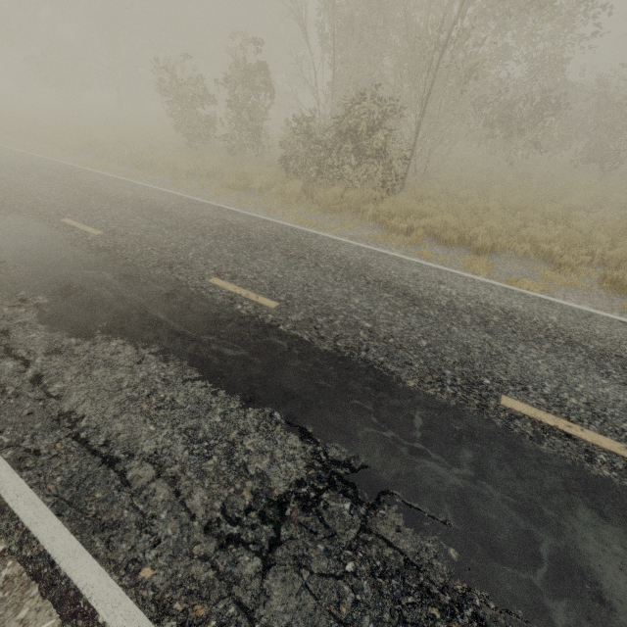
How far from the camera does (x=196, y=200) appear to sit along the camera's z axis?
1002 cm

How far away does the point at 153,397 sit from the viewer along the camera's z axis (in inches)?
145

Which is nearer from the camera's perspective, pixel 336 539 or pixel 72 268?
pixel 336 539

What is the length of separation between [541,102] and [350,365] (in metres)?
17.5

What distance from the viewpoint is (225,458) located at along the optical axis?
124 inches

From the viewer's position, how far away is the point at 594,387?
4.21 m

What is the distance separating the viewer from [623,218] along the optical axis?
11.4 meters

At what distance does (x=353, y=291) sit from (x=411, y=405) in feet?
8.55

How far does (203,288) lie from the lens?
5.59 m

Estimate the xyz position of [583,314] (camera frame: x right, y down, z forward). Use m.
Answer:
(5.04, 0.03, 5.86)

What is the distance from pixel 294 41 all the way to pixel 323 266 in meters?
30.9

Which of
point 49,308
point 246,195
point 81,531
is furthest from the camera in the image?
point 246,195

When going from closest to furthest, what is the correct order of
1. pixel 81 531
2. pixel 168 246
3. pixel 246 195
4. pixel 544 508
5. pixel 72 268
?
pixel 81 531
pixel 544 508
pixel 72 268
pixel 168 246
pixel 246 195

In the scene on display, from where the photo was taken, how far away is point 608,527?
2.81 m

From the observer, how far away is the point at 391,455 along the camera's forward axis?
3250 mm

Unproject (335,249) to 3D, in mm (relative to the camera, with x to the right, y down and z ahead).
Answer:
(528, -1537, 7508)

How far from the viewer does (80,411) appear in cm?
351

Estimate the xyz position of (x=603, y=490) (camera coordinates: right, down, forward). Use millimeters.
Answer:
(2848, 1734, 3074)

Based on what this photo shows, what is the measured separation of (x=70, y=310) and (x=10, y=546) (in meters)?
3.31

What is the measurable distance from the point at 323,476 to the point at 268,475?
53 cm

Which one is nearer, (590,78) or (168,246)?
(168,246)

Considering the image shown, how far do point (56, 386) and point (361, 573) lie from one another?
3.88 m

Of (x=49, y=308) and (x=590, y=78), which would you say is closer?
(x=49, y=308)
